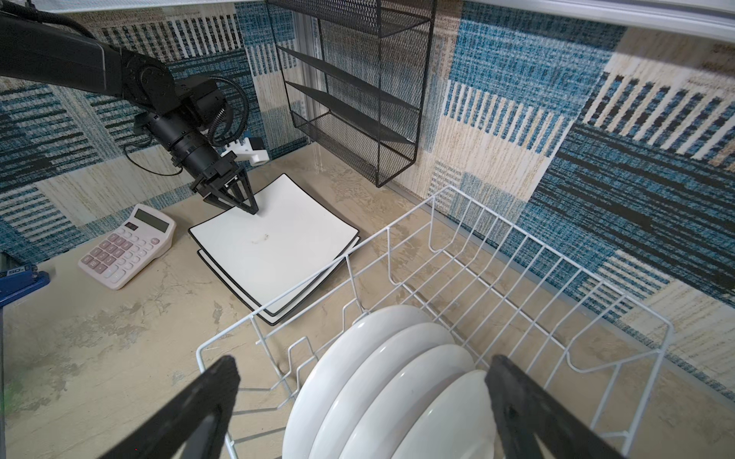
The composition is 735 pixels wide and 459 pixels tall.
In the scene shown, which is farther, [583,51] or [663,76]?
[583,51]

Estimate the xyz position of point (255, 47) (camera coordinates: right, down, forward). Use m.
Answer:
(-0.263, -0.410, 0.630)

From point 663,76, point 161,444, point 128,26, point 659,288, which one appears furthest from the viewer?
point 128,26

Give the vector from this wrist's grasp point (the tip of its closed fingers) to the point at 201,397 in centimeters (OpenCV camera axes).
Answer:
(-4.6, -0.4, -1.9)

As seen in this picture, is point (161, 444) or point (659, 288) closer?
point (161, 444)

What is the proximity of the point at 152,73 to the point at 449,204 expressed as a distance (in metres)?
0.561

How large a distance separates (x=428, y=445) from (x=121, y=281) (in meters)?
0.544

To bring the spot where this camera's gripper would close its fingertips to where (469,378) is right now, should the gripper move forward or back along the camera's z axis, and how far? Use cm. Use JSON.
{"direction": "forward", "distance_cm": 11.7}

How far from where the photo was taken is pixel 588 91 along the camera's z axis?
347 mm

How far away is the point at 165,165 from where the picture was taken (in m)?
0.619

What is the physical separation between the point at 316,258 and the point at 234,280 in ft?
0.454

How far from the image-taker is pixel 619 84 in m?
0.323

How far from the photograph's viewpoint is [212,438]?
0.268ft

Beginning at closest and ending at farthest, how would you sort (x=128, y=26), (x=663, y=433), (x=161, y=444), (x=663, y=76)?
(x=161, y=444) → (x=663, y=76) → (x=663, y=433) → (x=128, y=26)

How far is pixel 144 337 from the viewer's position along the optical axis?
1.311ft

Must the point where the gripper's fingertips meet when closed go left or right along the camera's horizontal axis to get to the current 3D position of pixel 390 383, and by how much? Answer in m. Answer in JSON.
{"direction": "right", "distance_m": 0.022}

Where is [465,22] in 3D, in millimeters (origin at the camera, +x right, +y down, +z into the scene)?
(164, -308, 416)

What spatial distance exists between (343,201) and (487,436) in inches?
19.21

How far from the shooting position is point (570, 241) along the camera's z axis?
0.446 m

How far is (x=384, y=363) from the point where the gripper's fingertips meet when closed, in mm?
130

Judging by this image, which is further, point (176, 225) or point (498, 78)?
point (176, 225)

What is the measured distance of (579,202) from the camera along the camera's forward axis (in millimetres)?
412

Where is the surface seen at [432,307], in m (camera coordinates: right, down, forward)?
(0.116, 0.129, 0.438)

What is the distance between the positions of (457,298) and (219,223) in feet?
1.492

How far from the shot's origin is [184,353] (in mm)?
386

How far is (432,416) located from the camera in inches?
7.28

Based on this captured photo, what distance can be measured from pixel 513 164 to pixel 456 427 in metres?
0.414
